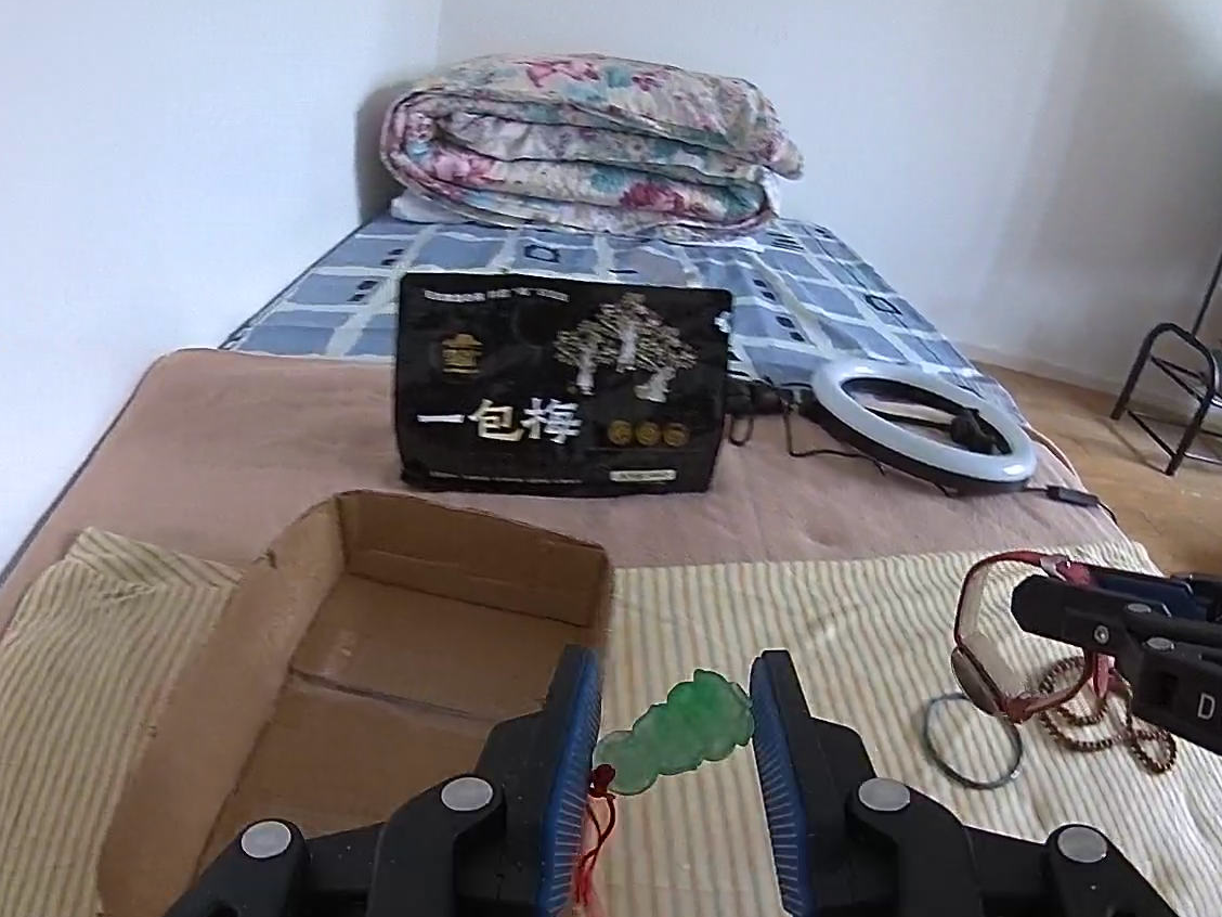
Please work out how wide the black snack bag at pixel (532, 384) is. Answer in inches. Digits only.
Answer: 5.9
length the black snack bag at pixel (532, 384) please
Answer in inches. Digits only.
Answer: 9.1
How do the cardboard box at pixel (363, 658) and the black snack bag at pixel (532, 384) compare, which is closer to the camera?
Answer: cardboard box
